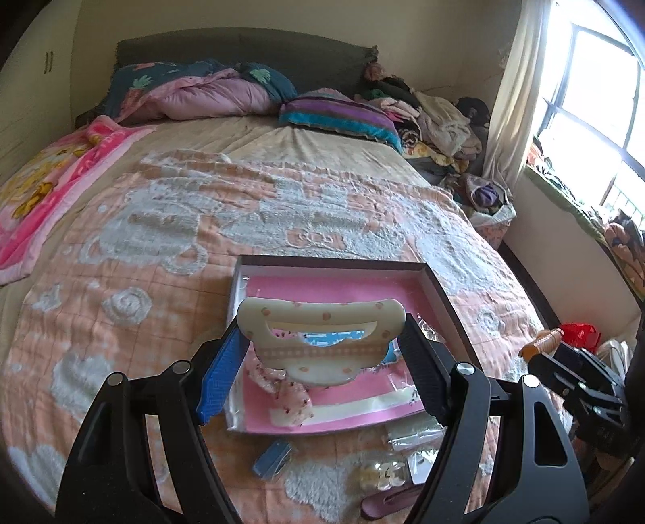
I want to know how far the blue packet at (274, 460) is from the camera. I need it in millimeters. 157
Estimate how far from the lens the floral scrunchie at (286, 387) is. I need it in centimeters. 21.0
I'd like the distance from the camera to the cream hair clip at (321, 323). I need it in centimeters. 10.8
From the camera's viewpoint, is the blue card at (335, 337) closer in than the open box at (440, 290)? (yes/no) yes
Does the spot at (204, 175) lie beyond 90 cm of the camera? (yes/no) no
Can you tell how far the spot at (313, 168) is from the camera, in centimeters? 65.1
